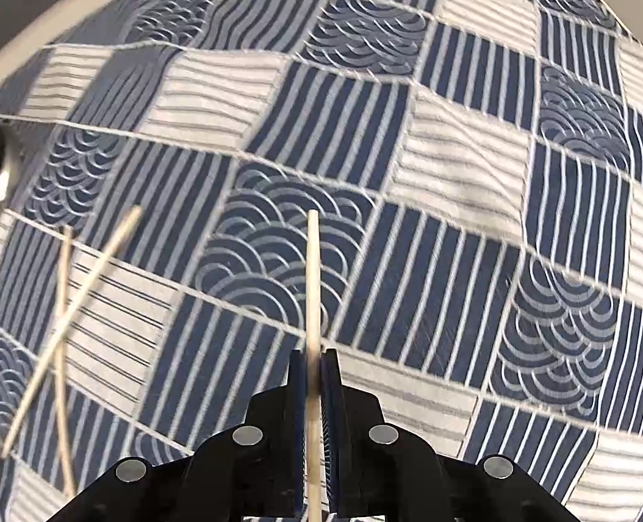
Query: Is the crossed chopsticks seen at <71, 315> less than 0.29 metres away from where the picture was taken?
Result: yes
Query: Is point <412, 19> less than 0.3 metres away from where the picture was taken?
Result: yes
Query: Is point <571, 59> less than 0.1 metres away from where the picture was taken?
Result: no
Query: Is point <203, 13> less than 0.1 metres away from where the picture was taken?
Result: no
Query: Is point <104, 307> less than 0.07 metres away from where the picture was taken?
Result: no
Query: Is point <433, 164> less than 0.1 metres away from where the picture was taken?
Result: no
